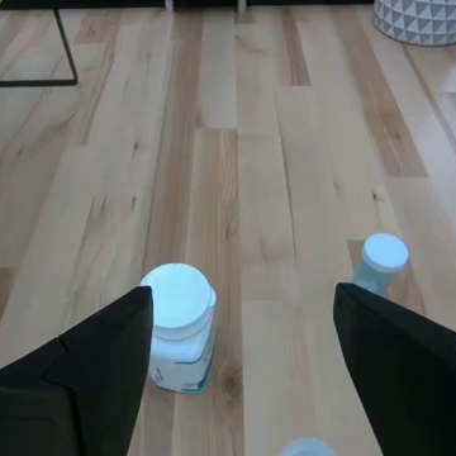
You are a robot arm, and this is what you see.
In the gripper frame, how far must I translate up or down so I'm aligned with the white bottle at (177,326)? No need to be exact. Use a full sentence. Aligning the fingers with the white bottle at (177,326), as seen in the wrist camera, takes a vertical move of 6cm down.
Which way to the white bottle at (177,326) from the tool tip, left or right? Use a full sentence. In the photo, the white bottle at (177,326) is found to the left of the gripper.
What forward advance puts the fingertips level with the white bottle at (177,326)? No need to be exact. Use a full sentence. Measured along the approach axis, the fingertips are short of the white bottle at (177,326) by 8cm.
